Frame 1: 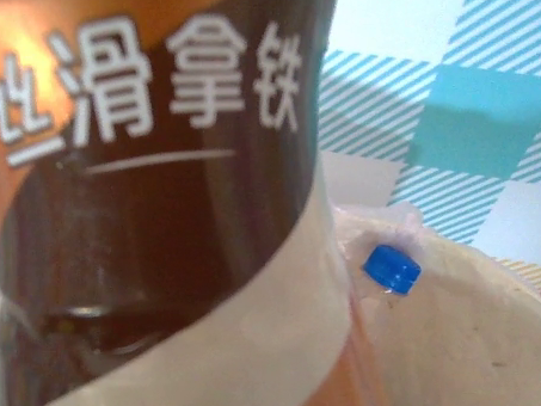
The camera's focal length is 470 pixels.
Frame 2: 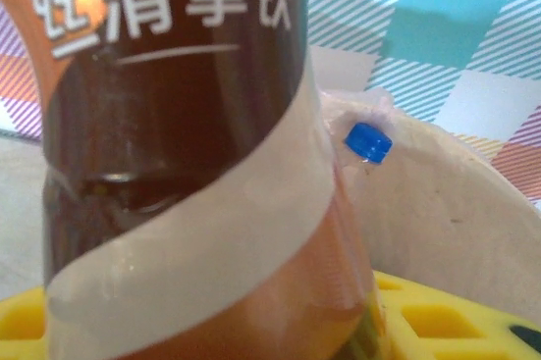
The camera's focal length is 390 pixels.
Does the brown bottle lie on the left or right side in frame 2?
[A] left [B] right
A

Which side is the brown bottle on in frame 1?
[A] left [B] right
A

